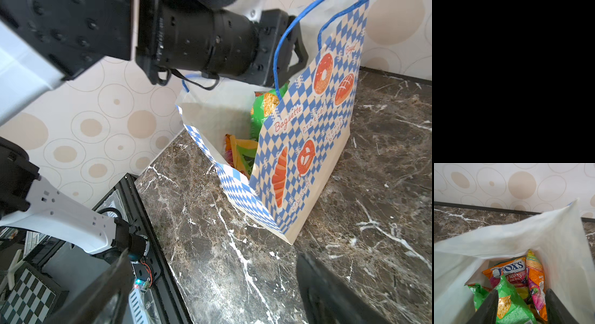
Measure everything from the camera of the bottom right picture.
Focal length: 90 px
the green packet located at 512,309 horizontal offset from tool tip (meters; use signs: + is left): 0.014
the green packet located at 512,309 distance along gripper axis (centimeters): 2.6
